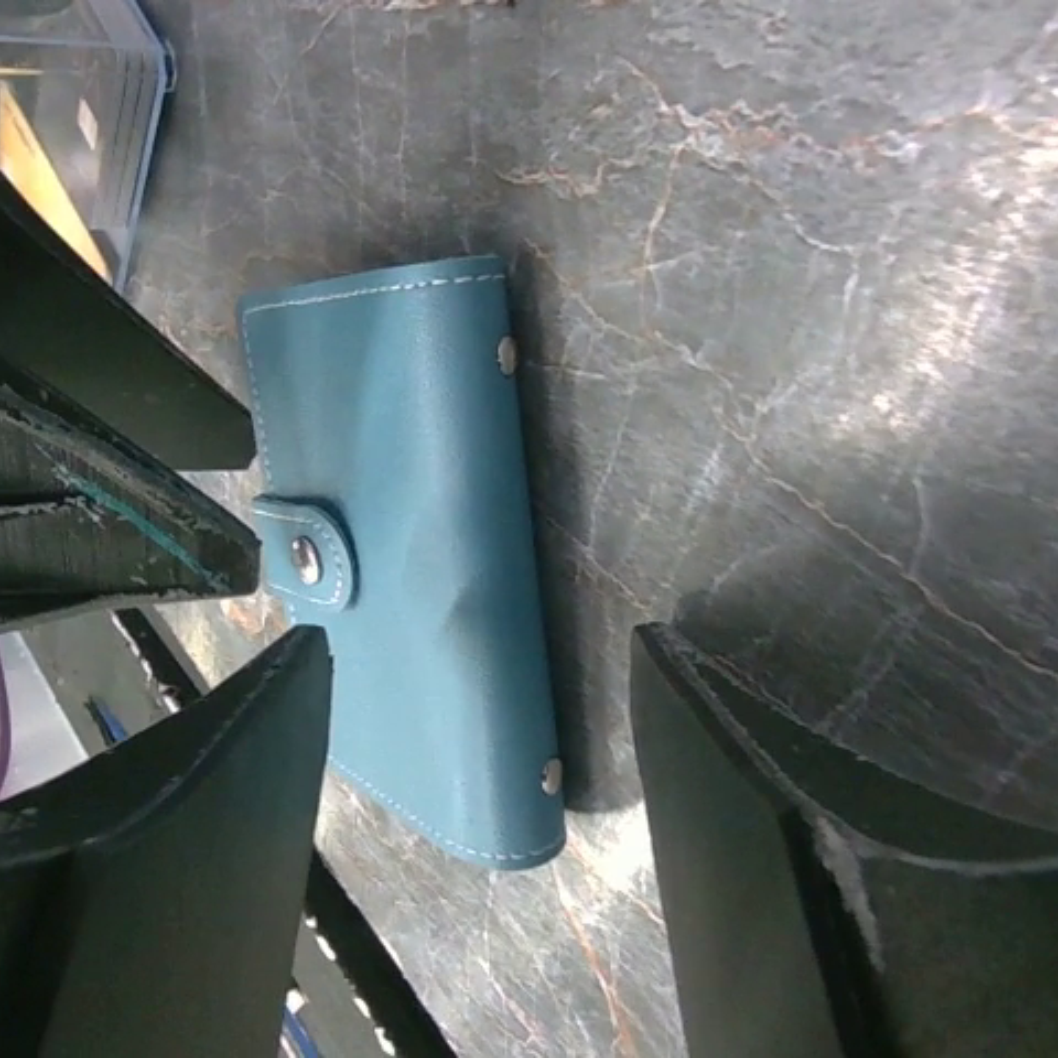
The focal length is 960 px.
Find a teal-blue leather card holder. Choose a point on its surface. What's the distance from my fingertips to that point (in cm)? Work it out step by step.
Where the fingertips would meet: at (481, 642), depth: about 14.9 cm
Teal-blue leather card holder: at (393, 516), depth: about 16.6 cm
Ahead = object depth - fingertip depth = 16.6 - 14.9 = 1.7 cm
Right of the fingertips: about -1.5 cm
Down from the fingertips: about -2.0 cm
Total distance = sqrt(ahead^2 + right^2 + down^2) = sqrt(1.7^2 + (-1.5)^2 + (-2.0)^2) = 3.0 cm
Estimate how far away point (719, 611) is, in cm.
14.0
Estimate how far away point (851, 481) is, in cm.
11.9
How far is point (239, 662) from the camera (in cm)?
29.2
